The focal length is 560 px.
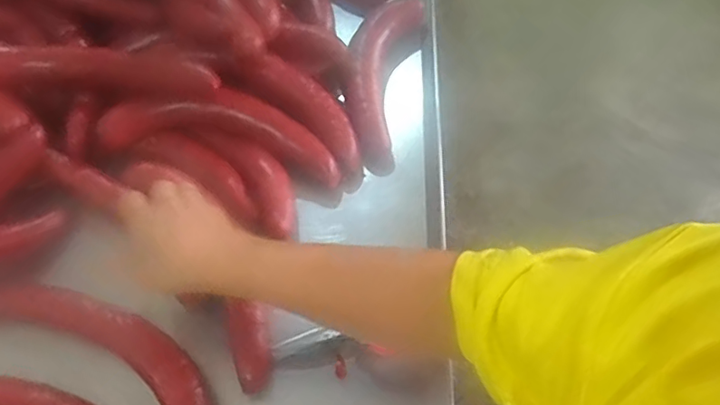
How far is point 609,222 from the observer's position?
58.07 inches

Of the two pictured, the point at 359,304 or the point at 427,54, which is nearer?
the point at 359,304

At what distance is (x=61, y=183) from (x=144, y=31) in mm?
201

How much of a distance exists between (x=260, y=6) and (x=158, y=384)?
393mm

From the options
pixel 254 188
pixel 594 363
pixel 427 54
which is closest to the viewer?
pixel 594 363

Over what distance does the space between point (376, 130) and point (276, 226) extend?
152 millimetres

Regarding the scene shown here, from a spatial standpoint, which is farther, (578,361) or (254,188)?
(254,188)

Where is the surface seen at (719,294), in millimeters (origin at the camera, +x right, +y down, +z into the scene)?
(133, 34, 213)

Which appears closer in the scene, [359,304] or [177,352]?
[359,304]

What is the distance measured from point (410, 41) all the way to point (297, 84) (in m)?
0.170

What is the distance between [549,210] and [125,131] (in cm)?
132.8

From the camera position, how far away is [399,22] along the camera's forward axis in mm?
673

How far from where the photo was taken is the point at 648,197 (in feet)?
5.638

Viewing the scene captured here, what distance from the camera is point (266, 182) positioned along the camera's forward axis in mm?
553

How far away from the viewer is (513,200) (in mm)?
1616

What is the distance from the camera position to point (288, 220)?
52.8cm

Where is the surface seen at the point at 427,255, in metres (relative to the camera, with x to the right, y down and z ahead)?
(0.045, 0.036, 0.377)

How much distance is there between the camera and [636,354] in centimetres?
23.7

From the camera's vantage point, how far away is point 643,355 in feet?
0.769

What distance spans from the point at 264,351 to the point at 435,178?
0.761ft

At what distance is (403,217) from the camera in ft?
1.778

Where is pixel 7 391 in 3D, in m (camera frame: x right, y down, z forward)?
(-0.292, 0.157, 0.448)

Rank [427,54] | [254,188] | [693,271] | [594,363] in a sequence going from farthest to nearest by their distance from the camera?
[427,54] > [254,188] > [594,363] > [693,271]
